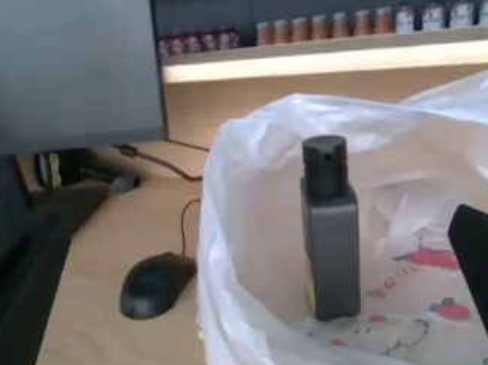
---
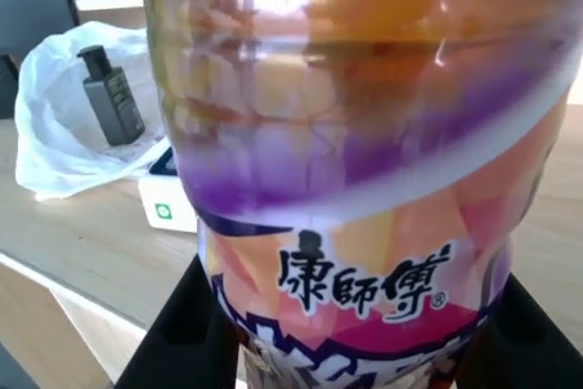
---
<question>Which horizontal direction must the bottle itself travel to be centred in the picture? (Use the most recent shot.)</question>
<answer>Right.</answer>
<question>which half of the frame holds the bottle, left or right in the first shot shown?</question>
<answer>Right.</answer>
